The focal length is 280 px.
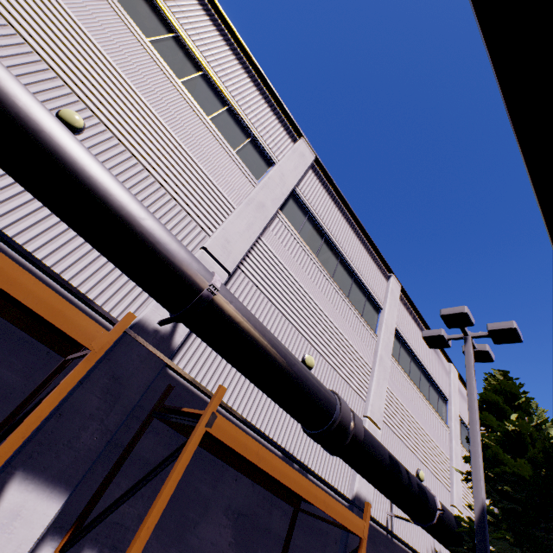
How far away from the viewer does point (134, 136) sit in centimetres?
632

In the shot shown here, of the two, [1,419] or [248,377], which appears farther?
[248,377]

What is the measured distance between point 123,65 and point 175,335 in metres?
6.52

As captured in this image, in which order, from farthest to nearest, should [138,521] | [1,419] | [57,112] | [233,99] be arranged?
1. [233,99]
2. [57,112]
3. [138,521]
4. [1,419]

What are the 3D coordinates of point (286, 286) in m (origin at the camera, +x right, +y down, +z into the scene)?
(0.31, 0.31, 8.64)

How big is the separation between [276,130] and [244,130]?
1.68 m

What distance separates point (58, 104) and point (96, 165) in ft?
8.71

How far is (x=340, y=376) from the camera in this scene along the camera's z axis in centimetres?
938

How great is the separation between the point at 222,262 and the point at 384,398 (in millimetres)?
8374

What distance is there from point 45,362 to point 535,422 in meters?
12.0

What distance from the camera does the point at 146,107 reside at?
22.1 feet

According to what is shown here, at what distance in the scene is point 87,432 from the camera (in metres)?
4.28

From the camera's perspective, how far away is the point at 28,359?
4.18 metres

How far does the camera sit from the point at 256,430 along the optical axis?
20.7 ft

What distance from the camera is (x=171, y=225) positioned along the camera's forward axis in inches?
252

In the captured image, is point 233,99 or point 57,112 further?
point 233,99

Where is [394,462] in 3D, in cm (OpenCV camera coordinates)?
(322, 508, 755)

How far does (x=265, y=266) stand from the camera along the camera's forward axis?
27.0ft

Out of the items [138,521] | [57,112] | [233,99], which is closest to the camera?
[138,521]

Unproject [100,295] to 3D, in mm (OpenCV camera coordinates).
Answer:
(-3212, 339, 5051)

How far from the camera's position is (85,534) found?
3793mm

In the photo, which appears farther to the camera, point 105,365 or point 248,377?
point 248,377

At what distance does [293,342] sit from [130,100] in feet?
24.4
